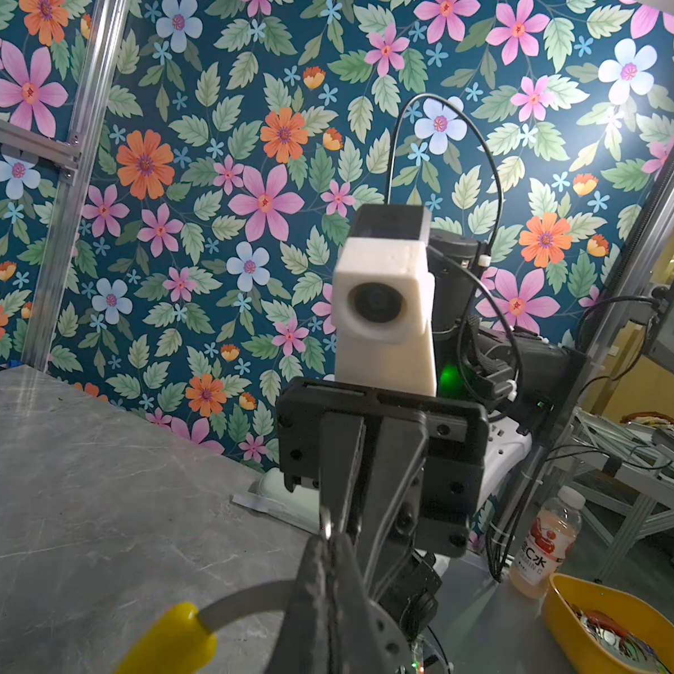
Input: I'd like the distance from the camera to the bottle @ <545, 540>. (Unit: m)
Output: 0.672 metres
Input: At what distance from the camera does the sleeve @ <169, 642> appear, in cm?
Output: 10.1 centimetres
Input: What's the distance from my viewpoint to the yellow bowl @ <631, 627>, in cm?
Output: 67.8 centimetres
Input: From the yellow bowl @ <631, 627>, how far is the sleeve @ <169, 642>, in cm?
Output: 91.8 centimetres
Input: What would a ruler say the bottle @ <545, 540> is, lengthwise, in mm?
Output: 199 millimetres
